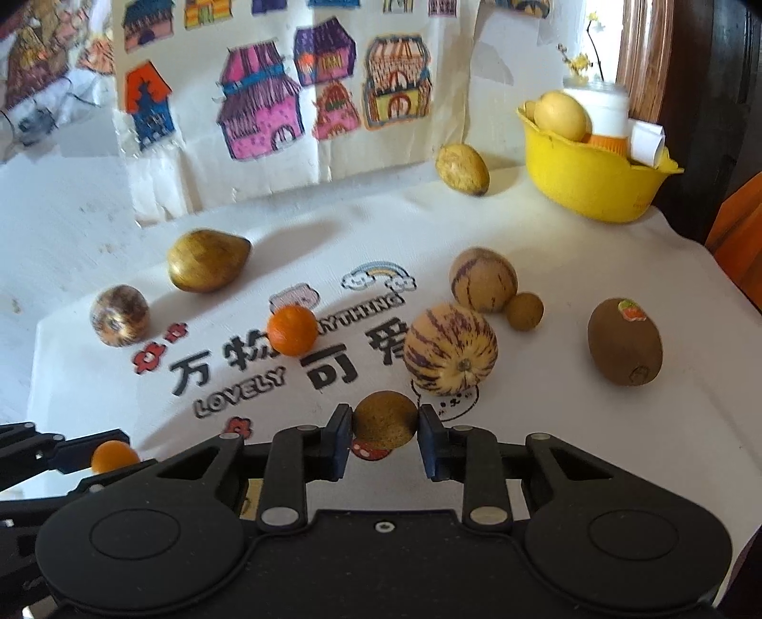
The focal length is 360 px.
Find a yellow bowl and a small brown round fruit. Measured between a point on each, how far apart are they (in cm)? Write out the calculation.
Yellow bowl: at (590, 181), depth ≈ 30.6 cm
Small brown round fruit: at (383, 426), depth ≈ 13.2 cm
Offset across the image ≈ 28.9 cm
Depth offset = 30.6 - 13.2 = 17.4 cm
Total distance = √(offset across the image² + depth offset²) = √(28.9² + 17.4²) = 33.7 cm
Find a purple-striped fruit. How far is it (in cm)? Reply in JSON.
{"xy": [119, 315], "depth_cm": 21.3}
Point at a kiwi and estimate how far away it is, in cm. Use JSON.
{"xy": [625, 341], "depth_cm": 19.0}
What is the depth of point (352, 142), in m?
0.33
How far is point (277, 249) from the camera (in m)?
0.32
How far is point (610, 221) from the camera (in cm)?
34.0
